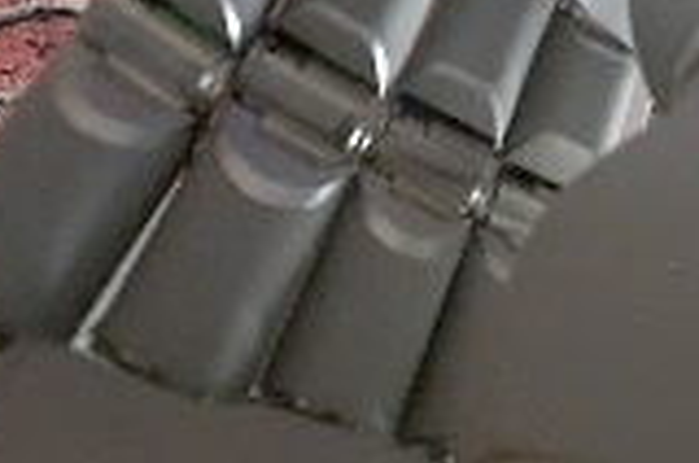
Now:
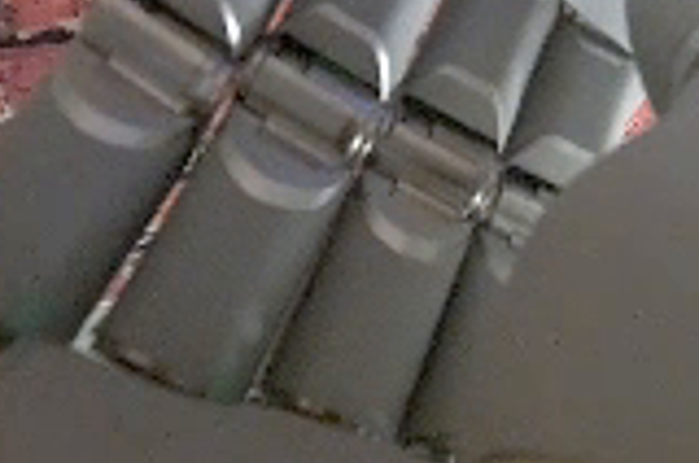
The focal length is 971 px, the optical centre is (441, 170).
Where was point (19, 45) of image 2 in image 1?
out of view
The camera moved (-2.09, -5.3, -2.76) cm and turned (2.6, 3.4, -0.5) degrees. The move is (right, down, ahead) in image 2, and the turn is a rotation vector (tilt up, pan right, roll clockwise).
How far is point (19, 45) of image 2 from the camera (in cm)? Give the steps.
In image 1: out of view, so can't triangulate
Estimated depth ≈ 77.8 cm
